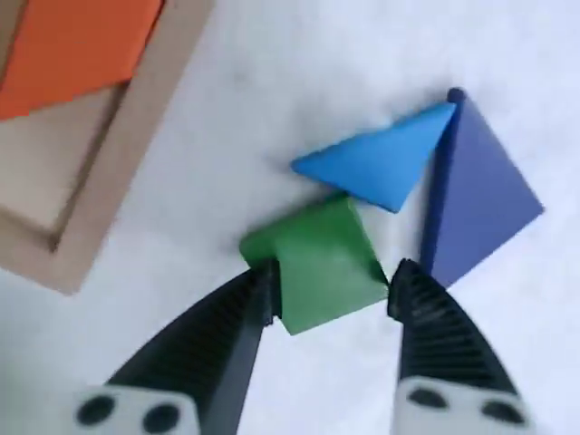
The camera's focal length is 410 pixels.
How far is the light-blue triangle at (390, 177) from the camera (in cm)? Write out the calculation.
Actual span ≈ 2.3 cm
Edge pixels: (372, 131), (401, 206)
Span in the image = √((401 − 372)² + (206 − 131)²) = 80 px
Distance = focal length × actual span / span in the image = 410 × 2.3 / 80 = 11.8 cm
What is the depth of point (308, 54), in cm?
10.8
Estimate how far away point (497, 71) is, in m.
0.116
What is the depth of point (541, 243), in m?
0.135
